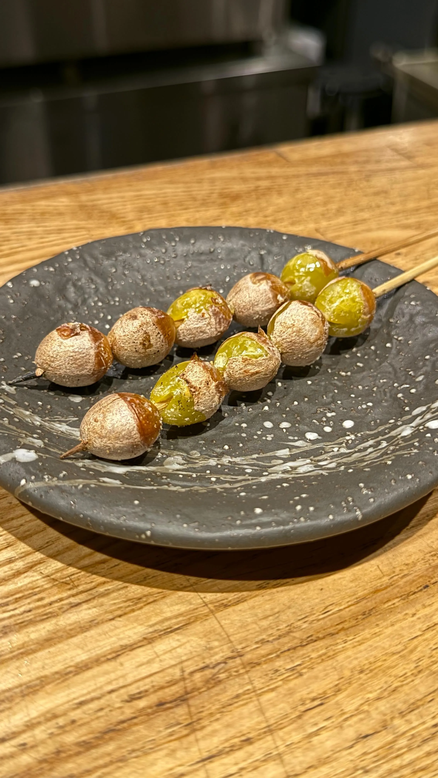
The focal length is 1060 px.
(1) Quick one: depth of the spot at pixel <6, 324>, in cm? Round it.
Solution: ~27 cm
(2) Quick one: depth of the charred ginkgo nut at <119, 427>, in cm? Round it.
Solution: ~23 cm
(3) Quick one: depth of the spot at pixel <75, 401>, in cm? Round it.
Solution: ~26 cm
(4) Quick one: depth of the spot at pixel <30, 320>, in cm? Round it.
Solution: ~28 cm
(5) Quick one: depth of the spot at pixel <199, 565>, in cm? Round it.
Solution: ~23 cm
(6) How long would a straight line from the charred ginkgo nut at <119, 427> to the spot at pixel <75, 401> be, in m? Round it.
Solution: ~0.03 m
